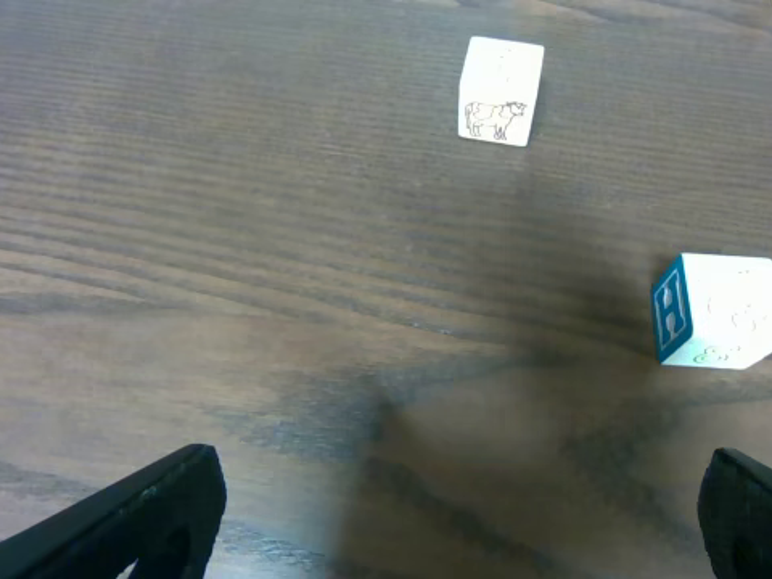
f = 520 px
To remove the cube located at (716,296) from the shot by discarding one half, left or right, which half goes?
Right.

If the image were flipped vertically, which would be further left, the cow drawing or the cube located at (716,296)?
The cow drawing.

